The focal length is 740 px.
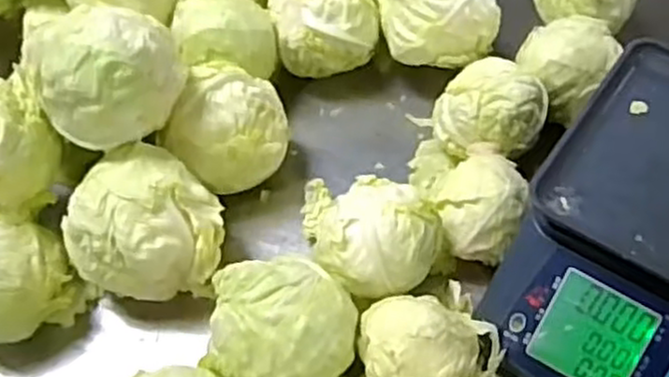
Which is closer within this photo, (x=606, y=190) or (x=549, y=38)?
(x=606, y=190)

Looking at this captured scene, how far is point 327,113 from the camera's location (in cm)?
85.9

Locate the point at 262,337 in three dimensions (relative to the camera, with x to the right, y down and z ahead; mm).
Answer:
(-54, 116, 584)

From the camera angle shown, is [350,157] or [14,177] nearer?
[14,177]

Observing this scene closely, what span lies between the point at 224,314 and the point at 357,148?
0.940ft

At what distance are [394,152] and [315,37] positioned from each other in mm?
143

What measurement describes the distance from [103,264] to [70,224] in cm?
4.2

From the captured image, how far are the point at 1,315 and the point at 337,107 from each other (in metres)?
0.39

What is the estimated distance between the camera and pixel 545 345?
61.0cm

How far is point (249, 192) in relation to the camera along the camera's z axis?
788mm

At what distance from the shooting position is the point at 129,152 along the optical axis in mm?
687

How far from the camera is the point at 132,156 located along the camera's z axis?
685 mm

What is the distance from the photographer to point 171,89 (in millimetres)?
693

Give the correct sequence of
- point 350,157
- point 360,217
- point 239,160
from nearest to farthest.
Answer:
point 360,217 < point 239,160 < point 350,157

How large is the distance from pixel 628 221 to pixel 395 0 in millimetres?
357

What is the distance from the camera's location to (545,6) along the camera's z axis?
2.721 ft

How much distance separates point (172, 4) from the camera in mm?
811

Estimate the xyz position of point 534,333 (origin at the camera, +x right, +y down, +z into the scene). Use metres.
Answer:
(0.173, 0.125, 0.615)

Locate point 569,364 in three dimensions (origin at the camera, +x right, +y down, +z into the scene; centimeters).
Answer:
(20.0, 15.0, 60.0)

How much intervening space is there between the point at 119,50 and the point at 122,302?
9.09 inches

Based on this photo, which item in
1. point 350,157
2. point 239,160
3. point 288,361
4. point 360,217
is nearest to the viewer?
point 288,361

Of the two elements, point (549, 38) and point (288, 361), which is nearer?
point (288, 361)

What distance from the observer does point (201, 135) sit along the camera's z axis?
71.6 centimetres
